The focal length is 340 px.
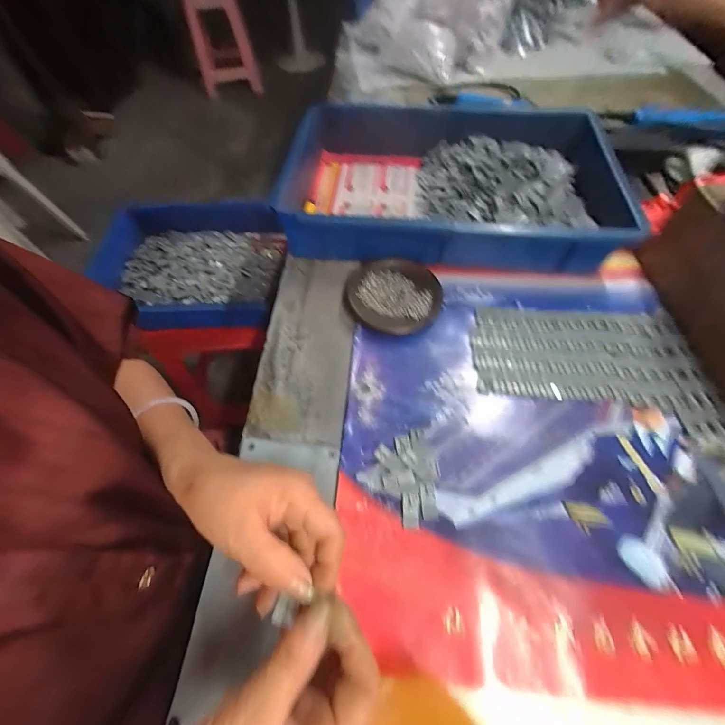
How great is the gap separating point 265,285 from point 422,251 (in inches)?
13.97

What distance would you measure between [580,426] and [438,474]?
15.3 centimetres

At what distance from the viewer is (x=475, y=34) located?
26.89 inches

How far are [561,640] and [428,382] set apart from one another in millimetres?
227

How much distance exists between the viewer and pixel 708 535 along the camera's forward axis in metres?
0.281

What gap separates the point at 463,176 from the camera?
1.654 ft

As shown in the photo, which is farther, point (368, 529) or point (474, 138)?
point (474, 138)

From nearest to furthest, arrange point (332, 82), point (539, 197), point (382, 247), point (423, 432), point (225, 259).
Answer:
point (423, 432) < point (382, 247) < point (539, 197) < point (225, 259) < point (332, 82)

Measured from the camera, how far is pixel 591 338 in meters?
0.379

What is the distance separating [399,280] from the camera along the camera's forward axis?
16.60 inches

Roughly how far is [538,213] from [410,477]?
0.391 m

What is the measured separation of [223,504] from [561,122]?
651 mm

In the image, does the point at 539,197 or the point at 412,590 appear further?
the point at 539,197

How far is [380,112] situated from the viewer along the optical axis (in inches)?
21.15

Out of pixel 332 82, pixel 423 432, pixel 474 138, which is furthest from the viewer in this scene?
pixel 332 82

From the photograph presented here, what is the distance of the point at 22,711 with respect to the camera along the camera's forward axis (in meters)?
0.156

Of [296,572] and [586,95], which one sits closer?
[296,572]

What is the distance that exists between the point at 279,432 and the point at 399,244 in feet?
0.846

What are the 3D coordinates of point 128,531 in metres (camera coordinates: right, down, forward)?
(-0.148, 0.107, 0.213)

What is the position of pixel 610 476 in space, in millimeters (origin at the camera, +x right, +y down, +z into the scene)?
(227, 104, 307)

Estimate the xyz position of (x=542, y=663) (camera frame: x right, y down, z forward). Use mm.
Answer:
(131, 218, 245)

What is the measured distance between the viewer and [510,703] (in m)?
0.234

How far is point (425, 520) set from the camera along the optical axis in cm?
29.0
